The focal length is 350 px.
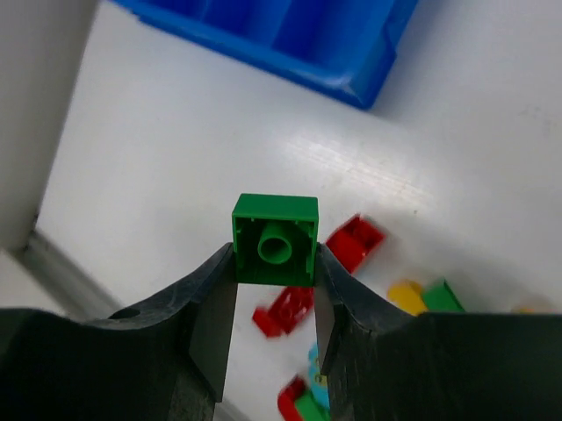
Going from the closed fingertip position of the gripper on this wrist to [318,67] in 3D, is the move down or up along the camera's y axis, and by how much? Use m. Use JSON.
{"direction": "up", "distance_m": 0.121}

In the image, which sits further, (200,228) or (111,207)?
(111,207)

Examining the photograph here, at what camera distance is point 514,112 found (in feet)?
0.88

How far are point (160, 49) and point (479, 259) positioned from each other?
427mm

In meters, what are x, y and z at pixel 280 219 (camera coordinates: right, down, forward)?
(-0.003, 0.005, 0.137)

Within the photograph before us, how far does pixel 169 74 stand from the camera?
1.386 ft

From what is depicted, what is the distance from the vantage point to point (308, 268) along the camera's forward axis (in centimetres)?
13.9

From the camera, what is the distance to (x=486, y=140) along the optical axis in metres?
0.28

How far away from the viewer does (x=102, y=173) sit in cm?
47.6

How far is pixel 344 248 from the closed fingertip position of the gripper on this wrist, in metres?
0.13

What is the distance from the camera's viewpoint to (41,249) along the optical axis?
0.54m

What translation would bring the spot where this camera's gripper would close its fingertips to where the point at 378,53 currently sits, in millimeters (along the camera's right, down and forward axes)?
(71, -133, 103)

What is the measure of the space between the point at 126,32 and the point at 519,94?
466 millimetres

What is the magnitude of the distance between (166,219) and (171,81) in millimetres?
171

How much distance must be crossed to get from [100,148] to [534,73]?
50.1cm

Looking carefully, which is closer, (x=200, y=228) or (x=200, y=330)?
(x=200, y=330)

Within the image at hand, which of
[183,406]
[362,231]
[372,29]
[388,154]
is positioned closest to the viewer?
[183,406]

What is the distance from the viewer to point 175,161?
0.42 m

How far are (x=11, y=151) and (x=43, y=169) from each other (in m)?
0.05

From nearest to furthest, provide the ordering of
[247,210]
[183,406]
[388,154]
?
[183,406] → [247,210] → [388,154]

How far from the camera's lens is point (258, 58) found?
0.895 ft

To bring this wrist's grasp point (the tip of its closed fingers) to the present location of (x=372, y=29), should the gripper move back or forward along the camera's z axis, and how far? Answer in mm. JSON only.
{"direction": "forward", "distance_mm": 84}

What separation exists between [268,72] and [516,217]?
26.8 cm

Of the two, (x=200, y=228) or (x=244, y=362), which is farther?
(x=200, y=228)

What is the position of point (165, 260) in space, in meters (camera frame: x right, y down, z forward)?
(-0.152, 0.064, 0.423)

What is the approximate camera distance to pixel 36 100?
1.671 feet

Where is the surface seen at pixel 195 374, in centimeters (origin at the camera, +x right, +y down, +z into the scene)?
(-2.2, 4.0, 8.2)
